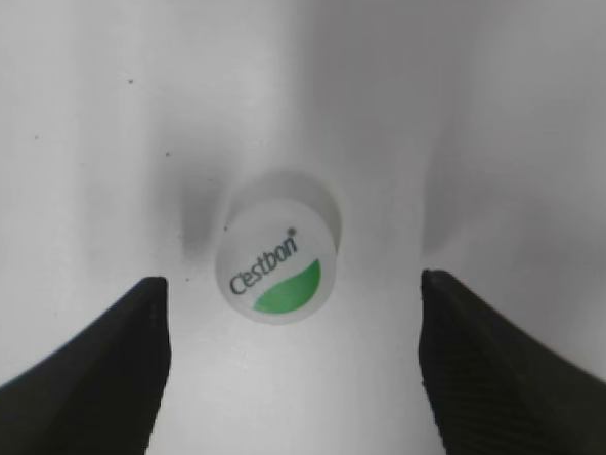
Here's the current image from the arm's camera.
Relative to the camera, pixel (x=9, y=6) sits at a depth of 11 cm.
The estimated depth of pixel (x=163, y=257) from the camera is 13 cm.
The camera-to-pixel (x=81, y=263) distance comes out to 14 cm.
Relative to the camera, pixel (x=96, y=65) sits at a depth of 12 cm.
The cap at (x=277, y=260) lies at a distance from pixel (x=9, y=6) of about 8 cm.
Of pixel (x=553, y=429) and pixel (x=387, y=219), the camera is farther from pixel (x=387, y=219).
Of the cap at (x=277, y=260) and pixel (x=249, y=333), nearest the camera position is the cap at (x=277, y=260).
